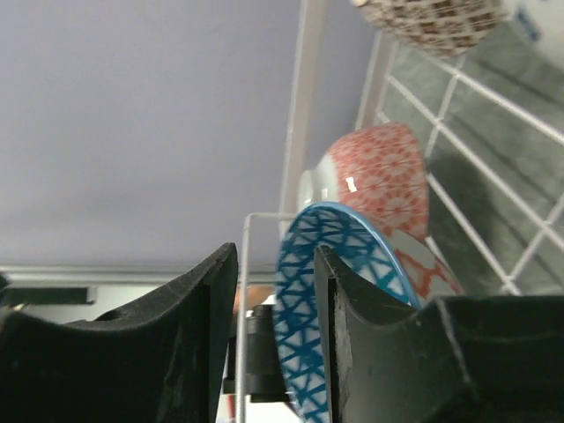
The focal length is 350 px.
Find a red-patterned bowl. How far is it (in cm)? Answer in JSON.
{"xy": [371, 172], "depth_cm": 19.4}
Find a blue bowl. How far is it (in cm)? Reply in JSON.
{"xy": [304, 387], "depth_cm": 16.0}
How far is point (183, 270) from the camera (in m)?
0.676
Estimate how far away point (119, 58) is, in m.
0.410
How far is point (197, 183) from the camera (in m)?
0.552
